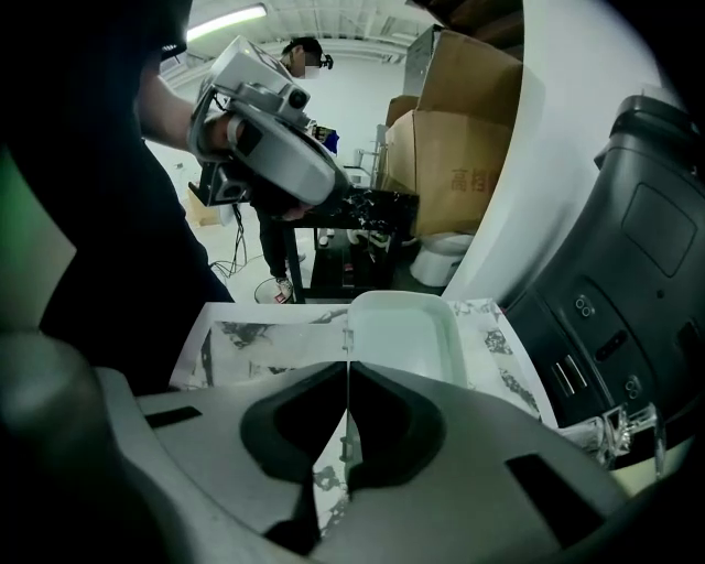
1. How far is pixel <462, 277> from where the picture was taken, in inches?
About 23.2 in from the camera.
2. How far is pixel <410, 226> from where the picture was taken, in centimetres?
Estimated at 61.0 cm.
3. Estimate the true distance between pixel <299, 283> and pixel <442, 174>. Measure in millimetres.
It comes to 753 mm.
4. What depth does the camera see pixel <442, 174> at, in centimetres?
It's about 49.2 cm away.
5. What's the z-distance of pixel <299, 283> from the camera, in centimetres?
78.2 cm from the camera.
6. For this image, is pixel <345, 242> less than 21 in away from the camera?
no
